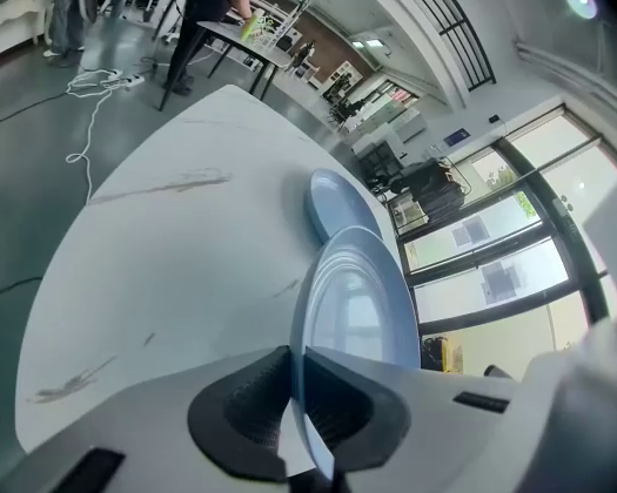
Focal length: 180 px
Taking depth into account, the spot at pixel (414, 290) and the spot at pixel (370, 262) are 302 cm apart.
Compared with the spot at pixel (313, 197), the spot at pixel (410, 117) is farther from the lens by 284 cm.
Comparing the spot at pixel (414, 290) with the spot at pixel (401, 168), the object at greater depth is the spot at pixel (401, 168).
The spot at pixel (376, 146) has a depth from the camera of 356 cm.
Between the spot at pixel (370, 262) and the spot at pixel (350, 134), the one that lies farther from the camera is the spot at pixel (350, 134).
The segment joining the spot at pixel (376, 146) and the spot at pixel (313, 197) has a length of 416 cm.
